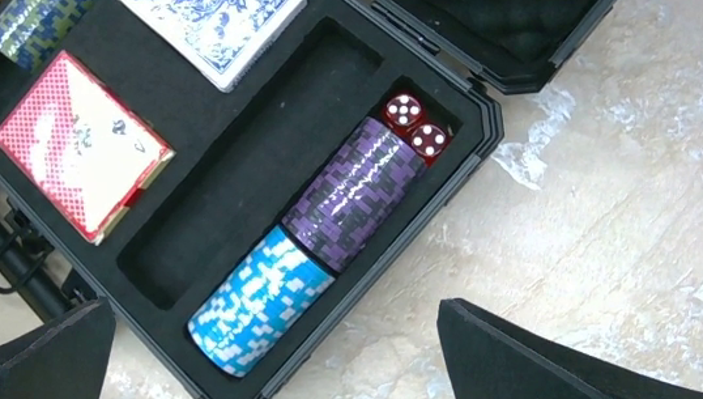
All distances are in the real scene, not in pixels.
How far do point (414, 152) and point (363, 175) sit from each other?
0.087ft

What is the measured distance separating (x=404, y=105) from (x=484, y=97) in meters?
0.038

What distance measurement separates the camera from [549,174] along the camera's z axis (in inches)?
12.92

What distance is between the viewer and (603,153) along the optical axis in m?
0.327

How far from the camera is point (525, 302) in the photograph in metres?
0.323

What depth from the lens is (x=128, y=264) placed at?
0.298m

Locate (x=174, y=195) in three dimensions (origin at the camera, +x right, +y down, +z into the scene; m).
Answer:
(-0.095, -0.002, 0.294)

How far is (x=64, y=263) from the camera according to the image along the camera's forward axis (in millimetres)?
339

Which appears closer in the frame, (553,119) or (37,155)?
(37,155)

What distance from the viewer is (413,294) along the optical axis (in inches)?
12.94

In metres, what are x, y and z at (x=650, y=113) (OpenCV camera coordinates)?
(0.161, -0.048, 0.326)

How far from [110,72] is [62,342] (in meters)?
0.232

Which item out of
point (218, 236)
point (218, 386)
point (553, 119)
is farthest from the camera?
point (553, 119)

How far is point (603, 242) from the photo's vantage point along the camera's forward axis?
1.056 ft

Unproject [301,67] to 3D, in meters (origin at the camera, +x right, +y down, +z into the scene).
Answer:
(-0.028, -0.073, 0.308)

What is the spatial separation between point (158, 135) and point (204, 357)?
11.8 centimetres

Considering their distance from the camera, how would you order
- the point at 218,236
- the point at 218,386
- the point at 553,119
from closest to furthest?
the point at 218,386 → the point at 218,236 → the point at 553,119

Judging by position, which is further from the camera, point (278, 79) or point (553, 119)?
point (553, 119)

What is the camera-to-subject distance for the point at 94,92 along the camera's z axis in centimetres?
29.4

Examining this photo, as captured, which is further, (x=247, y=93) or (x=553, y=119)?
(x=553, y=119)

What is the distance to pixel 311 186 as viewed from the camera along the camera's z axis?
0.928 ft

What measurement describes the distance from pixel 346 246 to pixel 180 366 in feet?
0.349

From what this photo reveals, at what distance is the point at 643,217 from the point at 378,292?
14.7cm
